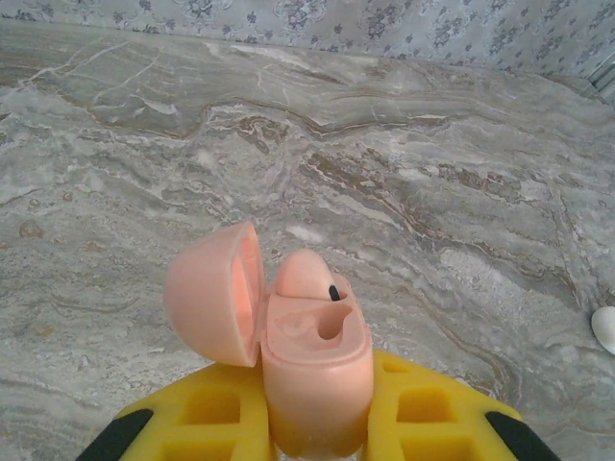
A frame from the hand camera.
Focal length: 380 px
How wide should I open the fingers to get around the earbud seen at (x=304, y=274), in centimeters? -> 1.2 cm
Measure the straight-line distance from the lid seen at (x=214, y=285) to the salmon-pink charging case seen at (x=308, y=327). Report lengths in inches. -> 0.8 in
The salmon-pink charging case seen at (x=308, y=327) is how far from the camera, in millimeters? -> 73 mm
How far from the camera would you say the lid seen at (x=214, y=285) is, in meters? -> 0.064 m
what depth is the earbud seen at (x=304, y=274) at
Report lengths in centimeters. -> 8.4 cm
